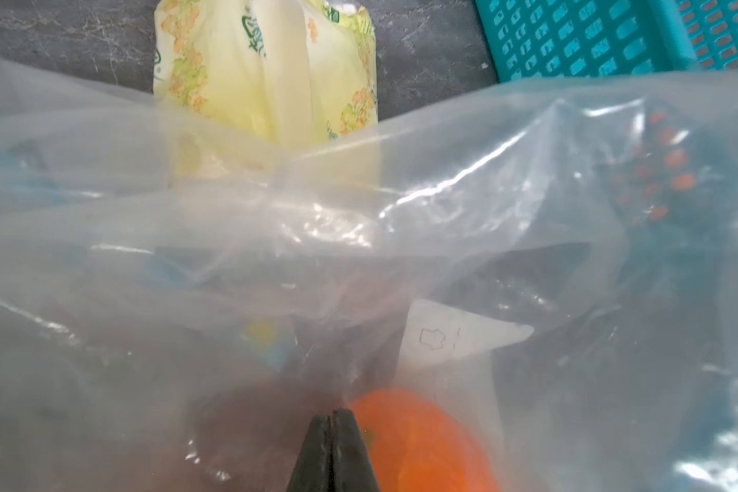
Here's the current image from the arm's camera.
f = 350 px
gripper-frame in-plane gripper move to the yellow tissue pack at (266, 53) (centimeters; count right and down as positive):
[-2.7, -8.8]
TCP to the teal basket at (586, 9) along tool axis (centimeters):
15.0
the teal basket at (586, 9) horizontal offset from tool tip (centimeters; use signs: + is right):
13.3
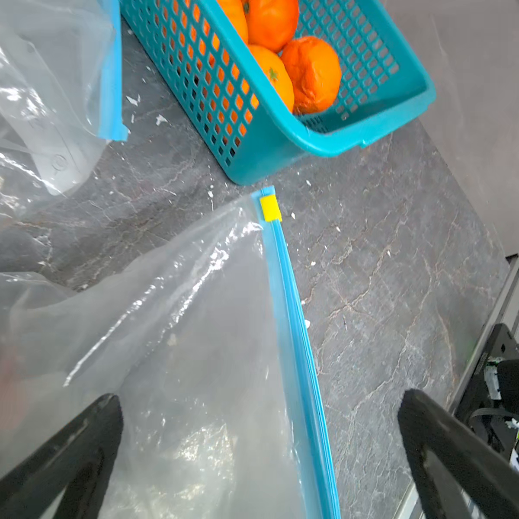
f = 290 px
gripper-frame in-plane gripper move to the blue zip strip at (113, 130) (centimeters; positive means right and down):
[-8.4, -7.0]
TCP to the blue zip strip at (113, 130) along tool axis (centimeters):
11.4
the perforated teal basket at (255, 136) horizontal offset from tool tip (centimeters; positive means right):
-0.4
